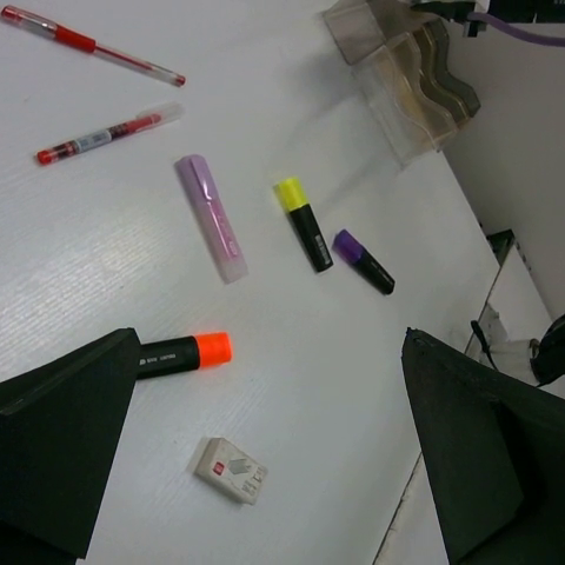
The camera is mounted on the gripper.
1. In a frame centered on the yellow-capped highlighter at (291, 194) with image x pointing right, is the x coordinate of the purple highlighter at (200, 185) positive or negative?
Negative.
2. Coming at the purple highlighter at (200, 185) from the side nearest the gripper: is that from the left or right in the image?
Right.
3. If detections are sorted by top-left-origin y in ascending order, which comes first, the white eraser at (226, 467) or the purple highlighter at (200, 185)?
The purple highlighter.
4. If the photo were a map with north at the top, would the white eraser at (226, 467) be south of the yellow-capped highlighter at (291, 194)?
Yes.
